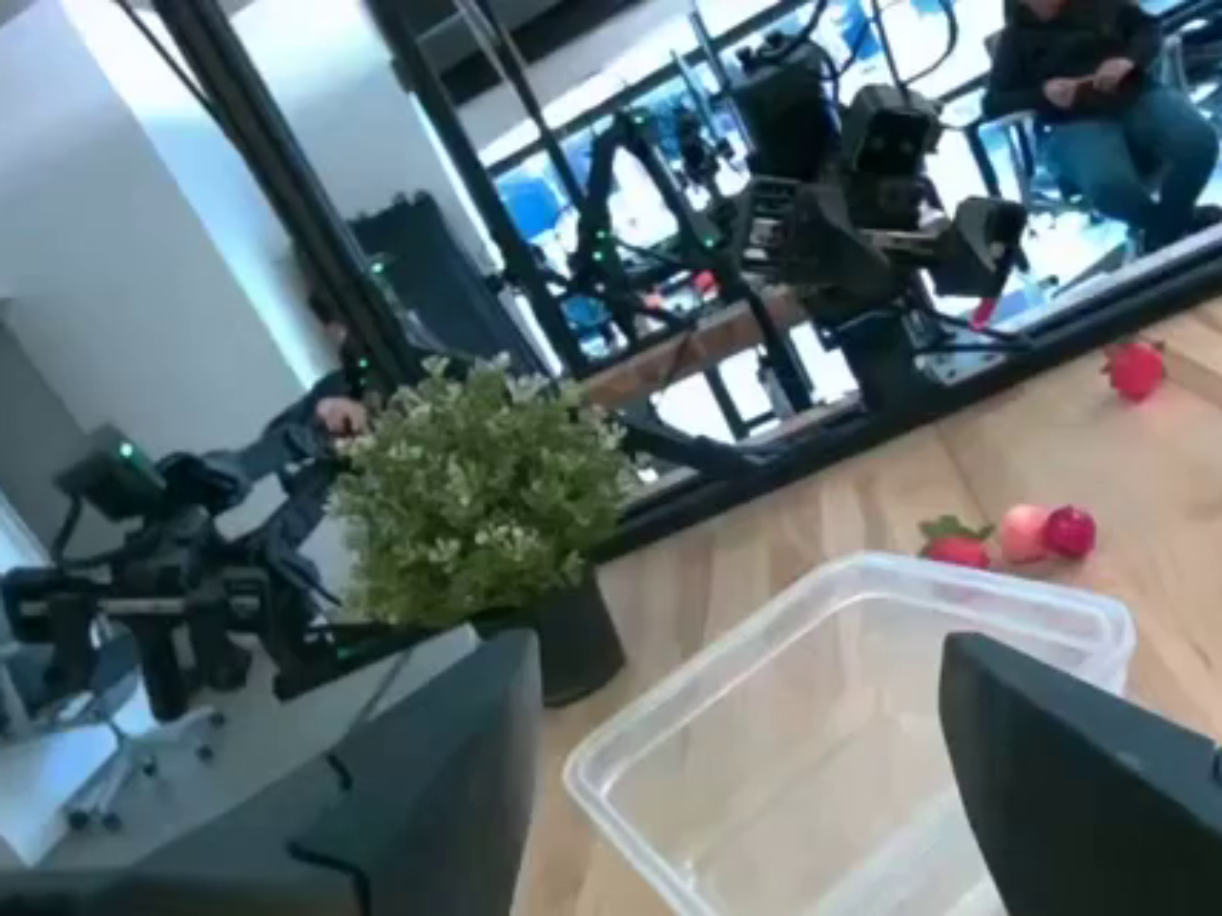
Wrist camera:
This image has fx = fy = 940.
Rotate this picture by 180°. Which side is the strawberry at [1134, 359] on relative to the plant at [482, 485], right or left? -> left
A gripper sweeps horizontally across the image from the right edge to the left edge. Which does it pass first, the strawberry at [1134, 359] or the plant? -> the strawberry
